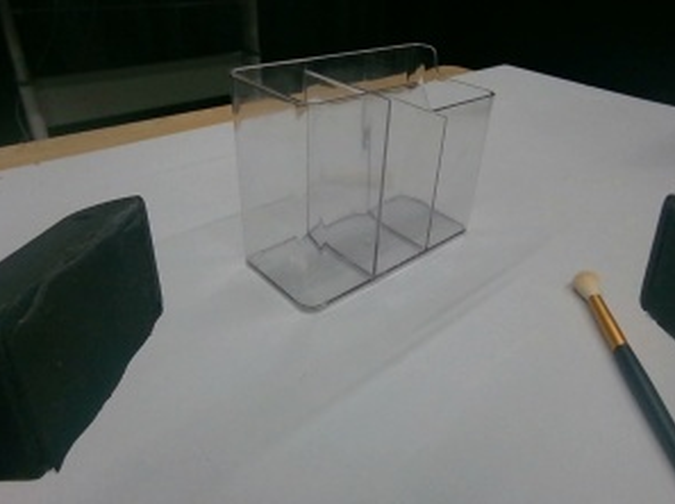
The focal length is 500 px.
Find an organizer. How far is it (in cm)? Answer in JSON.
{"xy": [360, 130], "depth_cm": 20.4}
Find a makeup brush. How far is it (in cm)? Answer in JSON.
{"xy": [585, 282], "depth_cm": 25.5}
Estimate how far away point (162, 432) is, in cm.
17.5
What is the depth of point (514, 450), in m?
0.177
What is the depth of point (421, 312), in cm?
24.0
